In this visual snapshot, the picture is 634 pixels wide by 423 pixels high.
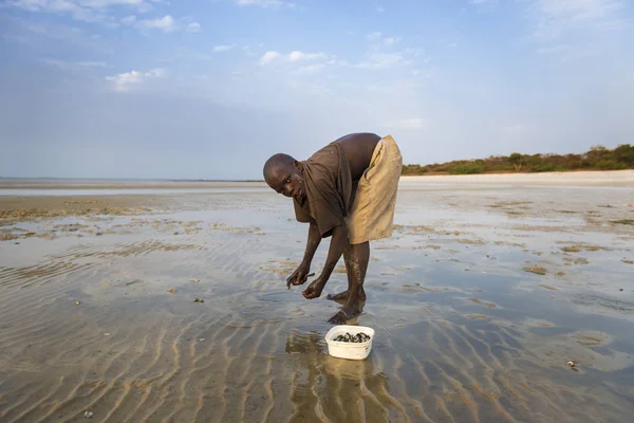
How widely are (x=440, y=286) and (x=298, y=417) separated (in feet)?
9.71

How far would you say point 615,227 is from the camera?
9312 mm

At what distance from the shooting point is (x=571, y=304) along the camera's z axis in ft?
13.9

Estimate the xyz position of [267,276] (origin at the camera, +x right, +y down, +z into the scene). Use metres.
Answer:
(-0.60, 0.79, 5.41)

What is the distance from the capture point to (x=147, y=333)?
137 inches

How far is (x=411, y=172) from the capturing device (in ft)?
205

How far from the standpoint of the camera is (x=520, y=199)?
18.9 m

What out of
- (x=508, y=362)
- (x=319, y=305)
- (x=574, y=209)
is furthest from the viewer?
(x=574, y=209)

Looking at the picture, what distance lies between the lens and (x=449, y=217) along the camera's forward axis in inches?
476

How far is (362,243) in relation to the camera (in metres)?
4.01

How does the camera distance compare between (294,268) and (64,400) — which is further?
(294,268)

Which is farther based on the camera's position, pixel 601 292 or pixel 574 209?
pixel 574 209

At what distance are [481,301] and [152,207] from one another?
13286mm

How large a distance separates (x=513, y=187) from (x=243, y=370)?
3141 centimetres

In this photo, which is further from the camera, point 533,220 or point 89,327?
point 533,220

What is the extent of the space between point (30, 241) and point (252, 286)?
4867 millimetres

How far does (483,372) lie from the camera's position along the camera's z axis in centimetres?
288

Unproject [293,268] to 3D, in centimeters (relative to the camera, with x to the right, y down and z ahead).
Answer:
(-31, 75, 588)

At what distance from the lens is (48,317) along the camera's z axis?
380 cm

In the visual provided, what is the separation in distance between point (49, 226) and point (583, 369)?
9948 millimetres

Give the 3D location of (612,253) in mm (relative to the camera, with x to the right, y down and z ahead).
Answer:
(4375, 618, 6586)

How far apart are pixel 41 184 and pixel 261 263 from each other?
36.8 m

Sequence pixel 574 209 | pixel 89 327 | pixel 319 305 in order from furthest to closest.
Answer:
pixel 574 209 → pixel 319 305 → pixel 89 327
